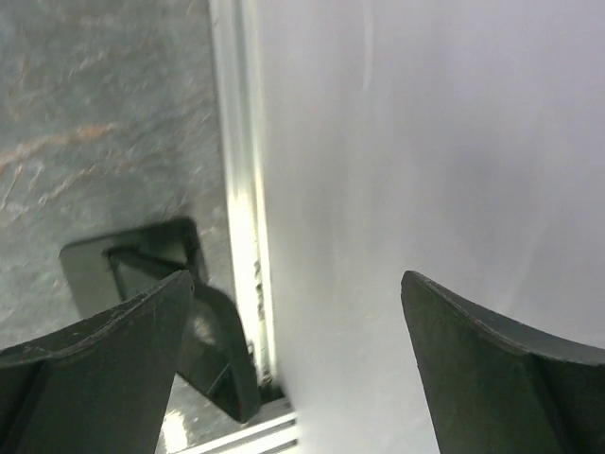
For this image, is the spot at pixel [429, 40] less than 12 cm away from the camera? No
Which has the lower depth value, the spot at pixel [434, 29] or the spot at pixel [170, 309]? The spot at pixel [170, 309]
How far from the camera would you say the spot at pixel [176, 98] is? 32.0 cm
Estimate depth: the spot at pixel [577, 264]. 12.1 cm
Nearer to camera: the spot at pixel [15, 305], or the spot at pixel [572, 190]? The spot at pixel [572, 190]
From the spot at pixel [15, 305], how far is the spot at pixel [572, 190]? 38.0 cm
